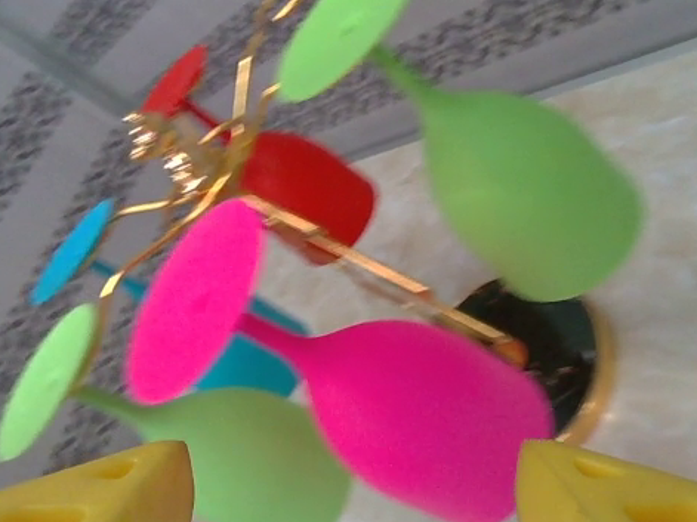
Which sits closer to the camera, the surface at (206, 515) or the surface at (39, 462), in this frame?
the surface at (206, 515)
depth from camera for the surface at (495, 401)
24.4 cm
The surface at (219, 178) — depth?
29.2 cm
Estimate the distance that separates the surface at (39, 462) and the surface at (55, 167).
40.4 cm
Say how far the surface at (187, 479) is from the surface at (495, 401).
17.6 cm
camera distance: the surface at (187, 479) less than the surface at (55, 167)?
yep
